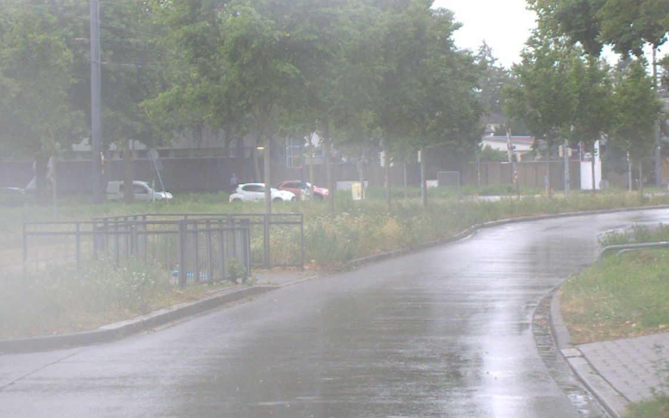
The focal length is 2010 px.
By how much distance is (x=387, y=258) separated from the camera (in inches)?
1435

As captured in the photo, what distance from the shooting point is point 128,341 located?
19.3 metres

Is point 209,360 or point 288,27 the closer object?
point 209,360

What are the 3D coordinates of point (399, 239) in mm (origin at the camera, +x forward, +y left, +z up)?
(39272, -1263, -589)

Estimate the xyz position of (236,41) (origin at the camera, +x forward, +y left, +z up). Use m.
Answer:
(37.09, 1.80, 3.08)

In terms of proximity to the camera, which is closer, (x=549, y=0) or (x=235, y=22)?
(x=235, y=22)

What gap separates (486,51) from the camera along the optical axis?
56.5m

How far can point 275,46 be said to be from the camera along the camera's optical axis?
3562 cm

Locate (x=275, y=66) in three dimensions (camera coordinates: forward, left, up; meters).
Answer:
(36.01, 1.05, 2.54)

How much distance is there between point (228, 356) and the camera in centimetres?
1816

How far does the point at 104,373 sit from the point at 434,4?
34253 mm

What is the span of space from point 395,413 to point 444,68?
36676 mm

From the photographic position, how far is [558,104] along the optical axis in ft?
248

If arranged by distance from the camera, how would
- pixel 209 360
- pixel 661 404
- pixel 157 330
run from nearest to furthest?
pixel 661 404 → pixel 209 360 → pixel 157 330

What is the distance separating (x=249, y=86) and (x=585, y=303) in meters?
14.6

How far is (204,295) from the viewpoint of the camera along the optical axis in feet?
79.2

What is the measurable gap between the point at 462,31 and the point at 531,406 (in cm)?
3724

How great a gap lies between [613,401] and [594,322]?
6424 mm

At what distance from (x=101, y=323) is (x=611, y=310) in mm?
5680

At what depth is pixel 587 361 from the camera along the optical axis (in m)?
17.0

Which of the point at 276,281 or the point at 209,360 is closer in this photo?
the point at 209,360

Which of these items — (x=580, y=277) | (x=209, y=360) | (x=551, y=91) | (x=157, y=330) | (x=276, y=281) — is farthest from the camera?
(x=551, y=91)

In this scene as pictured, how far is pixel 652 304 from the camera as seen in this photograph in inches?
862
